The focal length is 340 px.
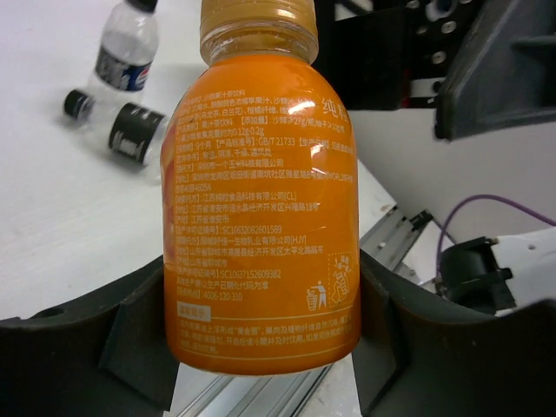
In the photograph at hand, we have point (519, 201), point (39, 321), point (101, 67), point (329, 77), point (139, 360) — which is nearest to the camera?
point (39, 321)

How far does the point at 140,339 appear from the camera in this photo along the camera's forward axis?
0.296 feet

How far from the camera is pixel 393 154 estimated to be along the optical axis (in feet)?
2.43

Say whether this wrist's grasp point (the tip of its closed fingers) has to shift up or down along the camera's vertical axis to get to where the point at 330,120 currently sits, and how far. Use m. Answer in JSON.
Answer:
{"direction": "up", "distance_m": 0.042}

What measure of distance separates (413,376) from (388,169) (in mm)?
736

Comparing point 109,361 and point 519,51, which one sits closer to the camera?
point 109,361

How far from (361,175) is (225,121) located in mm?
648

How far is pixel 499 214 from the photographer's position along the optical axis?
2.203ft

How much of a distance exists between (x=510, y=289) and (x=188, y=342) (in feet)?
1.29

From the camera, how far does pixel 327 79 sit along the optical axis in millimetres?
189

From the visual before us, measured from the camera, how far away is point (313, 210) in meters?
0.09

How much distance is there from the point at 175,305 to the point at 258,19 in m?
0.09

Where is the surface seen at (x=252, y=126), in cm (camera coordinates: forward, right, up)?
(8.7, -0.7, 2.2)

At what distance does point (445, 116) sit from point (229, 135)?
59 millimetres

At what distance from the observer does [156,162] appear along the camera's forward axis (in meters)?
0.40

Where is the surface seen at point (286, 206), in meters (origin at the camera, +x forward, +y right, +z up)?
(0.085, 0.001, 0.002)

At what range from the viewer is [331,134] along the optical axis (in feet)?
0.31

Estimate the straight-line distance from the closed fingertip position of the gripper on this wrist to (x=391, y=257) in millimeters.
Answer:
488

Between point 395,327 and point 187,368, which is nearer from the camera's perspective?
point 395,327

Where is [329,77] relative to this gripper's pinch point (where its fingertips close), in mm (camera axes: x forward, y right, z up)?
(40, 34, 92)

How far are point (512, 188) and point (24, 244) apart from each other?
0.75 m

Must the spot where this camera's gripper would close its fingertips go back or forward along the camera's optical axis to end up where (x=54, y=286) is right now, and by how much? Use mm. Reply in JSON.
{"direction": "forward", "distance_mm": 133}

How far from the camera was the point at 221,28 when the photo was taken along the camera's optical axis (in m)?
0.10

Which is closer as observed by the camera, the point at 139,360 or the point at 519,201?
the point at 139,360

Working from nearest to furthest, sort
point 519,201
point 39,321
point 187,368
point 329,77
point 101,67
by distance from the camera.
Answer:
point 39,321 → point 329,77 → point 187,368 → point 101,67 → point 519,201

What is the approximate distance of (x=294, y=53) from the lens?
10.5cm

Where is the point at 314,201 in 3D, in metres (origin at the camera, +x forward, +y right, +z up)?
(0.088, 0.009, 0.003)
